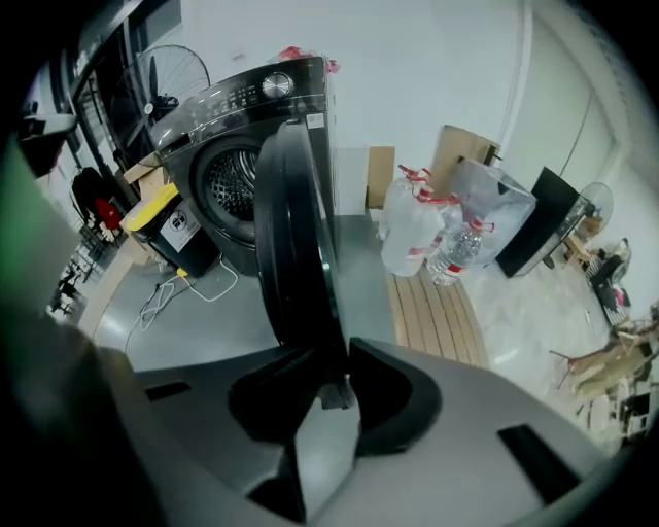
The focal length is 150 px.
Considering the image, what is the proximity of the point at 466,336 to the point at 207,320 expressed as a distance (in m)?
1.462

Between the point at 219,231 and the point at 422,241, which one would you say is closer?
the point at 219,231

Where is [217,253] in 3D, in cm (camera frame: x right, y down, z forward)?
(-82.5, -6.4, 95.9)

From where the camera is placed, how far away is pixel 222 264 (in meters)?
0.921

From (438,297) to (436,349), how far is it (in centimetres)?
31.0

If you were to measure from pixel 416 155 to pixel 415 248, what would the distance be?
79.6cm

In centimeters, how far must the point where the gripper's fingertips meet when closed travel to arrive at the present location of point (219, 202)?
70.8

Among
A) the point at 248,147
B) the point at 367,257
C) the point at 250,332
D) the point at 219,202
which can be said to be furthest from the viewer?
the point at 367,257

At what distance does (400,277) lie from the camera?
90.3cm

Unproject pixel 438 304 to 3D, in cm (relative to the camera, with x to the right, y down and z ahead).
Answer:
(61.5, 24.4, 79.5)

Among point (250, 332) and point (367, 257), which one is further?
point (367, 257)

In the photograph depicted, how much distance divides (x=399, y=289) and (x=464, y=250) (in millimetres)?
446

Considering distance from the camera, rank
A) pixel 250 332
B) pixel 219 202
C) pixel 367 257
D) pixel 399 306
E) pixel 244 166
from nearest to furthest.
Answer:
pixel 244 166 < pixel 219 202 < pixel 250 332 < pixel 399 306 < pixel 367 257

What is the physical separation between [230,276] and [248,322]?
34.6cm

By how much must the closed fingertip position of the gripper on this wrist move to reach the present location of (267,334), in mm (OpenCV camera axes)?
(-316, 296, 579)

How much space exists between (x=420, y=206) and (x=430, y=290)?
51.6 centimetres

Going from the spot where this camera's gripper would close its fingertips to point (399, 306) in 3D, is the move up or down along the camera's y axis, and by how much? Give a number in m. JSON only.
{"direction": "down", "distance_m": 0.185}

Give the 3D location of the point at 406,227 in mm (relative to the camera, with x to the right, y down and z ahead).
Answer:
(365, -174, 726)

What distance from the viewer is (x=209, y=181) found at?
1.438ft

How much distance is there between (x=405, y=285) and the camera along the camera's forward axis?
0.871 m

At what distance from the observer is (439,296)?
2.703 feet

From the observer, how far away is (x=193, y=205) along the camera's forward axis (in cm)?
46.9

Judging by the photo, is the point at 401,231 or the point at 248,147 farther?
the point at 401,231

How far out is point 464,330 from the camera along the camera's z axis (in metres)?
0.691

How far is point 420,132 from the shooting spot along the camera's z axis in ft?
2.692

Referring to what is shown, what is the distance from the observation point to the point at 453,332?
27.17 inches

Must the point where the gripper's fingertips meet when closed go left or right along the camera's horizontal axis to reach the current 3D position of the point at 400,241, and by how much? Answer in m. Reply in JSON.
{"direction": "right", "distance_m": 0.363}
